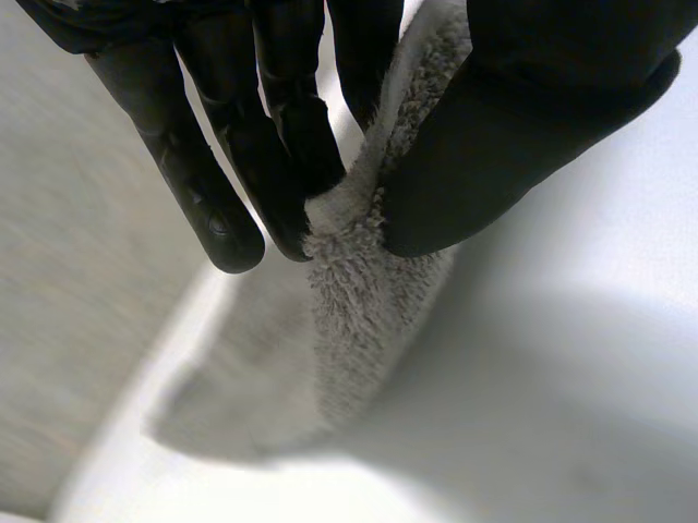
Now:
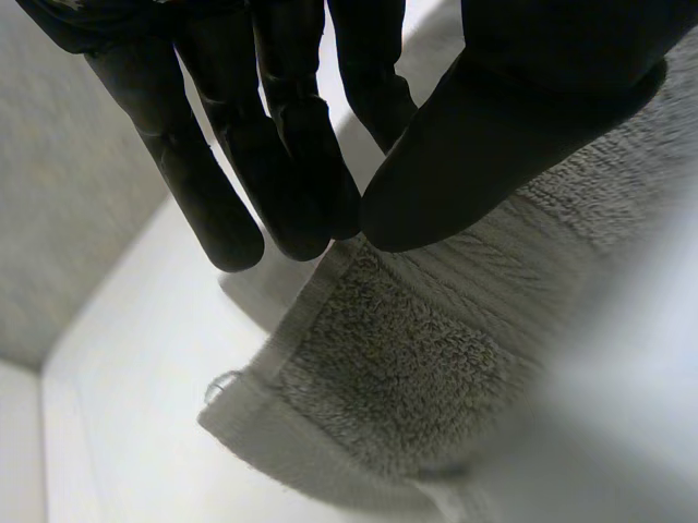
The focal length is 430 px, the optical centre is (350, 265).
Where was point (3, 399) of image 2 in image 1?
out of view
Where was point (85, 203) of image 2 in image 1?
[98, 314]
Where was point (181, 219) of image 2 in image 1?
[199, 318]
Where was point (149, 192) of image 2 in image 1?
[166, 293]
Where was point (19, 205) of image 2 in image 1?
[27, 325]
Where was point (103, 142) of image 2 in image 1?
[114, 247]
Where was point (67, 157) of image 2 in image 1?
[77, 268]
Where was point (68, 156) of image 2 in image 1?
[78, 267]
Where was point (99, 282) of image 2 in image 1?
[116, 401]
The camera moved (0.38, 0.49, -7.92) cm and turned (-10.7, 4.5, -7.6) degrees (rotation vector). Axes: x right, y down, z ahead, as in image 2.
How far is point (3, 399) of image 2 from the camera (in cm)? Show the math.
In image 1: out of view, so can't triangulate
Estimated depth ~ 56.4 cm
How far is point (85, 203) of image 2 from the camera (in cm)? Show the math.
In image 1: (98, 314)
Lens distortion: small
Corrected for the turn = (98, 314) rotated by (10.7, -4.5, 7.6) degrees = (50, 196)
Parallax in x = 50 - 85 = -35 px
Pixels from centre = 50 - 350 = -300 px
Depth = (focal length * move right - pixels from centre * move ahead) / parallax = (430 * 0.38 - (-300) * (-7.92)) / (-35) = (163.4 - 2376) / (-35) = -2212.6 / (-35) = 63.2 cm
